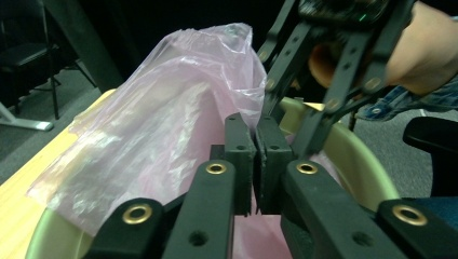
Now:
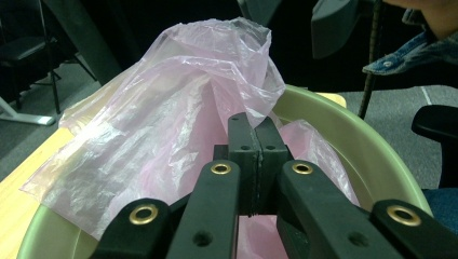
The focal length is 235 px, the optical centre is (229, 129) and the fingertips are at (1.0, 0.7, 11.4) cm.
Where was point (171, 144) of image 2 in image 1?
[169, 151]
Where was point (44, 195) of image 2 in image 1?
[49, 199]
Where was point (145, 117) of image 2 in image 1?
[142, 122]
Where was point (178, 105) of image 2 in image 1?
[176, 112]
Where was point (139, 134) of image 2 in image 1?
[136, 140]
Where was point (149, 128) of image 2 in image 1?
[146, 134]
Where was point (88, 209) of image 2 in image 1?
[89, 212]
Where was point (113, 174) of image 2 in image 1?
[113, 178]
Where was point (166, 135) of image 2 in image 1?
[164, 141]
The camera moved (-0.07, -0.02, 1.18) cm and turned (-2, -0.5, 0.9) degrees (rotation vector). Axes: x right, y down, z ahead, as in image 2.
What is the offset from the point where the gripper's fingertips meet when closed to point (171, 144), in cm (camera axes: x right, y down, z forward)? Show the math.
Match in image 1: (169, 151)
Lens distortion: small
Without the rotation = (169, 151) rotated by (2, 0.5, -0.9) degrees = (172, 144)
Parallax in x = 172 - 171 = 1 px, too small to triangulate
Depth ≈ 14.6 cm
Right of the camera = (x - centre x) · depth / focal length = (171 - 229) · 14.6 / 235 = -3.6 cm
Down from the camera = (y - centre y) · depth / focal length = (144 - 129) · 14.6 / 235 = 0.9 cm
From the fingertips = (right, down, depth) - fingertips = (-3.6, 0.9, 14.6) - (1.0, 0.7, 11.4) = (-4.6, 0.2, 3.2) cm
Between the fingers? no
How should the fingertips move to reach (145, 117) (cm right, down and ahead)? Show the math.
Match in image 1: (142, 122)
Lens distortion: small
Without the rotation = (142, 122) rotated by (2, 0.5, -0.9) degrees = (144, 115)
Parallax in y = 115 - 117 = -2 px, too small to triangulate
Depth ≈ 15.4 cm
Right of the camera = (x - centre x) · depth / focal length = (145 - 229) · 15.4 / 235 = -5.5 cm
Down from the camera = (y - centre y) · depth / focal length = (117 - 129) · 15.4 / 235 = -0.8 cm
From the fingertips = (right, down, depth) - fingertips = (-5.5, -0.8, 15.4) - (1.0, 0.7, 11.4) = (-6.5, -1.5, 4.0) cm
Between the fingers? no
